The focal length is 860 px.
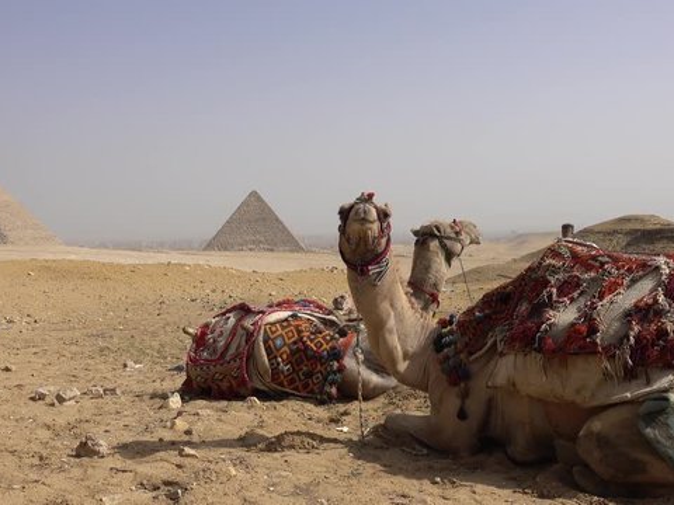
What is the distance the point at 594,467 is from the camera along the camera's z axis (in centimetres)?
406

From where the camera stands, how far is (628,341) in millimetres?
4000

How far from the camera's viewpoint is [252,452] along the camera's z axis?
190 inches

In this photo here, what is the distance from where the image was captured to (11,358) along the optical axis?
8.85m

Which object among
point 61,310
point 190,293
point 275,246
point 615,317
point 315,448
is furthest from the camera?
point 275,246

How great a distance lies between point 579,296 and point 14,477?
9.71ft

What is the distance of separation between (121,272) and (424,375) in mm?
14618

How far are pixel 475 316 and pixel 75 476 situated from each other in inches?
89.9

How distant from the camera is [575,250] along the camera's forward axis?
4815 mm

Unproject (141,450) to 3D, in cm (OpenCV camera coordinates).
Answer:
(-111, 112, 487)

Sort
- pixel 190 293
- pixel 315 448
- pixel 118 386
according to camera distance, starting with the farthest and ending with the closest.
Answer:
1. pixel 190 293
2. pixel 118 386
3. pixel 315 448

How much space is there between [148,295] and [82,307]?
6.36 feet

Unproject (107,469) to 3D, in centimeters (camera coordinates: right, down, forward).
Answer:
(-117, 110, 437)

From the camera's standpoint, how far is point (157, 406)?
6.36 m

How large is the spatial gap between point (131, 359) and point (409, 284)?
4361mm

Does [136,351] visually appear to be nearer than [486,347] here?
No

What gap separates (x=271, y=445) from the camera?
493 cm

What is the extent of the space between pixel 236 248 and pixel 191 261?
19.3 m

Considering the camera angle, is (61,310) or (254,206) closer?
(61,310)

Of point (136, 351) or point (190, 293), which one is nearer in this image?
point (136, 351)

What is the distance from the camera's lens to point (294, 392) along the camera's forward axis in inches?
255

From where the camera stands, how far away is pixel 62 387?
7.12 m

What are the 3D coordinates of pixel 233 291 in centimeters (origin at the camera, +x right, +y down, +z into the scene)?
(-197, 74, 1646)
